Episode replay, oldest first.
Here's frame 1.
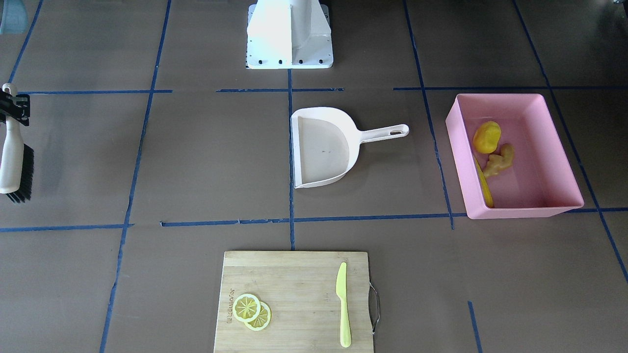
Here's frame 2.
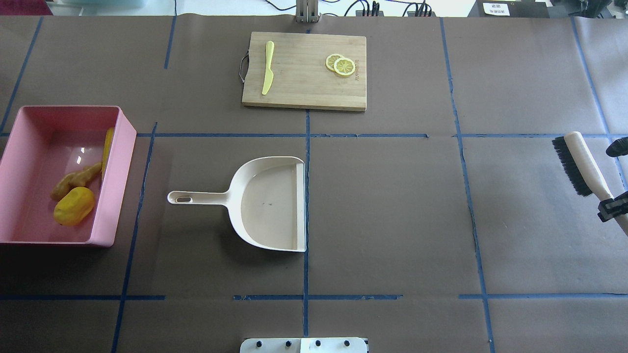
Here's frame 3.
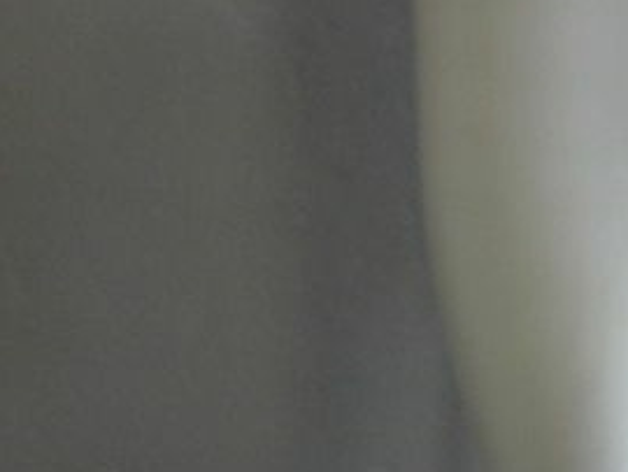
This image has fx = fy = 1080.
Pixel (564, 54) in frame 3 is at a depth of 11.5 cm.
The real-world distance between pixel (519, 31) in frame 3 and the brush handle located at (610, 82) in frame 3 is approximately 1.2 cm.
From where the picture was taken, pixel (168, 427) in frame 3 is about 24.1 cm away.
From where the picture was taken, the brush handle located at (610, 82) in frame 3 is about 11.4 cm away.
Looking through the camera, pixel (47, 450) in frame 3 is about 24.4 cm away.
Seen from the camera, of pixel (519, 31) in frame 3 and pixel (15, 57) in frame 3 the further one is pixel (15, 57) in frame 3.
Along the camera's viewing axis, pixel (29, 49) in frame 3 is 22.2 cm out.
